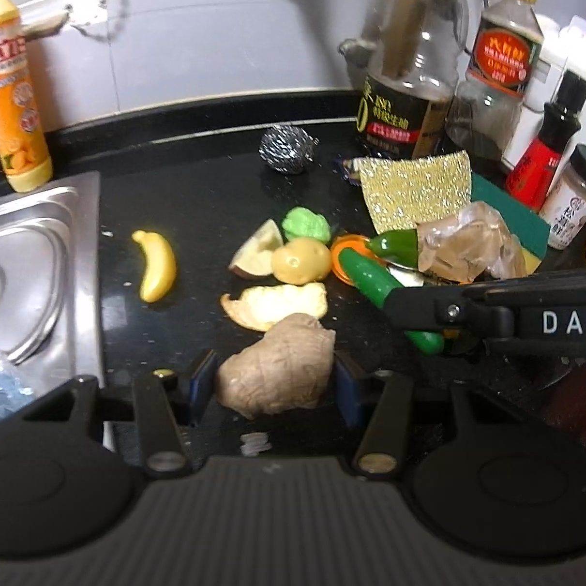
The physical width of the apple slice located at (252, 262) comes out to 0.025 m.
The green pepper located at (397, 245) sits 0.259 m from the camera.
